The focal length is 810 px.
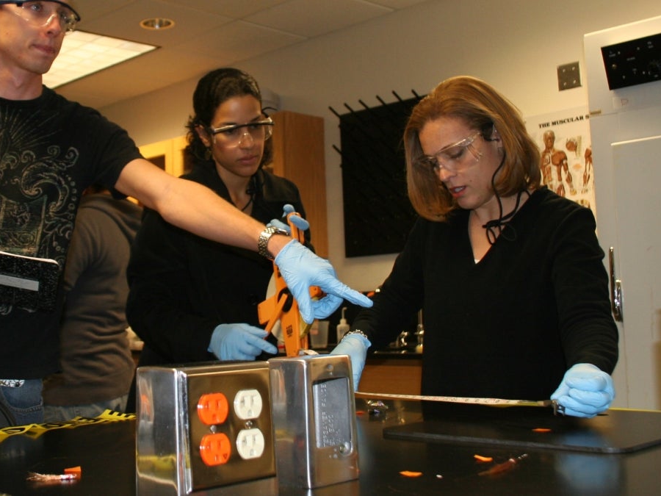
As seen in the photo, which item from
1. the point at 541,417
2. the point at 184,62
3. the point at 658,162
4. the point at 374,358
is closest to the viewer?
the point at 541,417

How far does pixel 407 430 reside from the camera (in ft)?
4.03

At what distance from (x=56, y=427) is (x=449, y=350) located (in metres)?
0.79

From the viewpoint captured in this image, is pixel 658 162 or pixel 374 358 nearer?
pixel 658 162

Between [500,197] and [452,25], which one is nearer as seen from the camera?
[500,197]

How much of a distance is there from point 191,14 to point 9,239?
272cm

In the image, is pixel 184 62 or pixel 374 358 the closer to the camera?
pixel 374 358

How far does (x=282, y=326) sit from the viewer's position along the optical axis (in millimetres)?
1666

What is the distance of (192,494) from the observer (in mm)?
855

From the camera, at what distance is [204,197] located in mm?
1571

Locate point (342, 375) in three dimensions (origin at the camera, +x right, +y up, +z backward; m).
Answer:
(0.01, -0.15, -0.93)

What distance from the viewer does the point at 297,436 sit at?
0.89 m

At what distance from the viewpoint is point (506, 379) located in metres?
1.59

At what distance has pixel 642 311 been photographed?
2.54 m

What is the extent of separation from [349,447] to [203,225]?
742 mm

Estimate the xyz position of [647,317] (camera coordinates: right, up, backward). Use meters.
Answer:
(0.98, -0.22, -2.53)

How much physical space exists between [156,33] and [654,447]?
12.4 ft

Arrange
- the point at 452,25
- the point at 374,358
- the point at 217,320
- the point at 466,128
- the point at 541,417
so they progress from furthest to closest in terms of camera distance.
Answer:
the point at 452,25 > the point at 374,358 > the point at 217,320 > the point at 466,128 > the point at 541,417

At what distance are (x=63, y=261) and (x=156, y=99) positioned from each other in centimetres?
406

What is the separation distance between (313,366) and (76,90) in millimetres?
4996

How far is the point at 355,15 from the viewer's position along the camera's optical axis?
415 cm

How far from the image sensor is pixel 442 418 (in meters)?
1.35

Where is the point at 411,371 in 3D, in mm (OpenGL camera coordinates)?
(314, -479, -3143)
